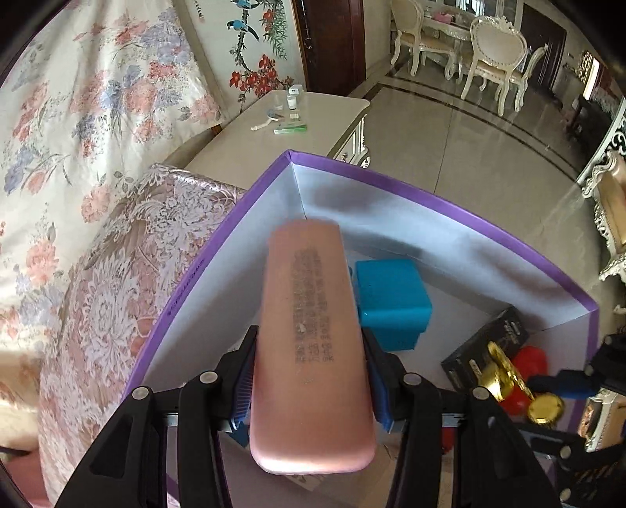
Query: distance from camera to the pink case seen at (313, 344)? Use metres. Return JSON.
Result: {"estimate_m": 0.098}
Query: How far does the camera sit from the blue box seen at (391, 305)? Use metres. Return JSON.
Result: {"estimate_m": 0.163}
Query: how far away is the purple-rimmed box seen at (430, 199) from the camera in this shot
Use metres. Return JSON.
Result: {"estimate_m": 0.138}
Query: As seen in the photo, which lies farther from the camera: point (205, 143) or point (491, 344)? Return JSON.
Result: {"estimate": "point (205, 143)"}
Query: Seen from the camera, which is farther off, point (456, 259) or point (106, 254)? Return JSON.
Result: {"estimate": "point (106, 254)"}
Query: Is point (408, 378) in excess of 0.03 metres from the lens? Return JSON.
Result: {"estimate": true}
